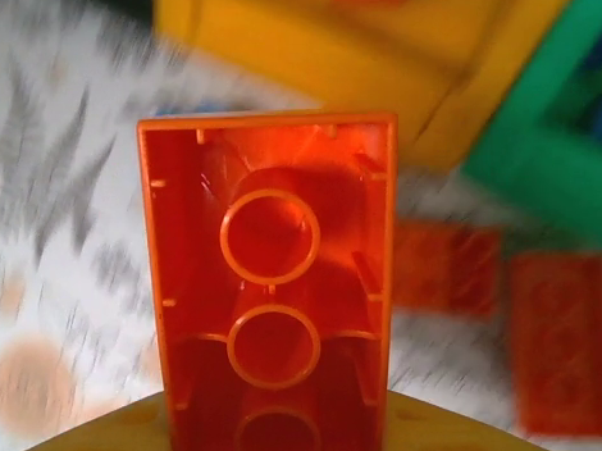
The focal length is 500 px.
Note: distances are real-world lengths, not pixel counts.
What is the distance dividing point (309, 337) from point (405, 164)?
13.3cm

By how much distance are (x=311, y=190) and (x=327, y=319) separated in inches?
0.74

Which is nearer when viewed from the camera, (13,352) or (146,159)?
(146,159)

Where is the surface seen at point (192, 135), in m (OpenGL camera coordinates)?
(-0.016, 0.013, -0.071)

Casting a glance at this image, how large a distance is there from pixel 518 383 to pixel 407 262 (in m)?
0.06

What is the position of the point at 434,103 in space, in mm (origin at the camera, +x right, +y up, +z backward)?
(43, 39, -163)

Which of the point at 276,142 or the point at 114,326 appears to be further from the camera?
the point at 114,326

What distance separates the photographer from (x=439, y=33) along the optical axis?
20.7 centimetres

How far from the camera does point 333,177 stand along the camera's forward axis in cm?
7.4

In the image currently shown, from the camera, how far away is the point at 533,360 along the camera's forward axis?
7.13 inches

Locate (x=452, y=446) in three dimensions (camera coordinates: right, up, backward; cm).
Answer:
(2.1, -3.0, -7.0)

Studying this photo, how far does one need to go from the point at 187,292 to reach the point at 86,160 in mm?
166

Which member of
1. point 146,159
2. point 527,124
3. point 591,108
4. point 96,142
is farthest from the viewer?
point 96,142

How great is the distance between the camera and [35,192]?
0.21 m

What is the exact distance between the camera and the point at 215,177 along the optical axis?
74mm

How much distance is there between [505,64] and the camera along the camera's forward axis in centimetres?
14.5

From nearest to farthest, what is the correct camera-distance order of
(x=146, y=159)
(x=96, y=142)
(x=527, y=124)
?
1. (x=146, y=159)
2. (x=527, y=124)
3. (x=96, y=142)

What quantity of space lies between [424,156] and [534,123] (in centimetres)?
3.5

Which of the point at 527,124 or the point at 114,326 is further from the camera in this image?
the point at 114,326

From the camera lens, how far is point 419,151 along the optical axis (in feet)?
0.56

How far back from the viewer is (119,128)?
0.21 meters

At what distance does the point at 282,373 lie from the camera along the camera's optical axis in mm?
69

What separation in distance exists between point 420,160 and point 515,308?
0.06 meters
